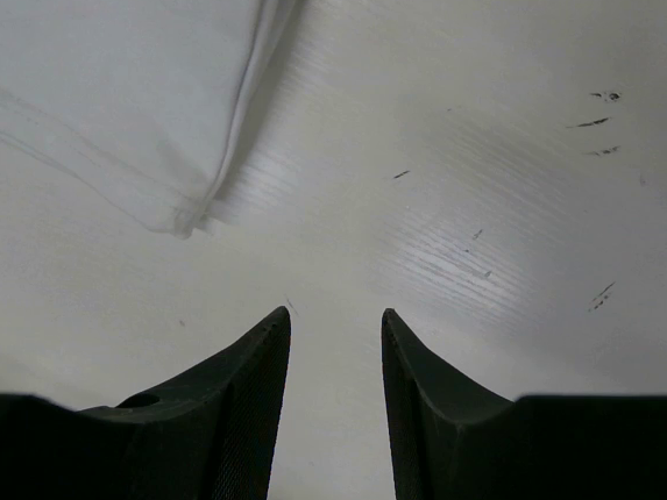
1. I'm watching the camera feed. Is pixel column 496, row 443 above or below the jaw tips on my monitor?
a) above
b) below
b
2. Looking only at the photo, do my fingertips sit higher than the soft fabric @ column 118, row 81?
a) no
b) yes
a
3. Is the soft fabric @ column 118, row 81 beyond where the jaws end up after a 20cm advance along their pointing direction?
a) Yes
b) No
b
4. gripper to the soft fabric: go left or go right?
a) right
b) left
b
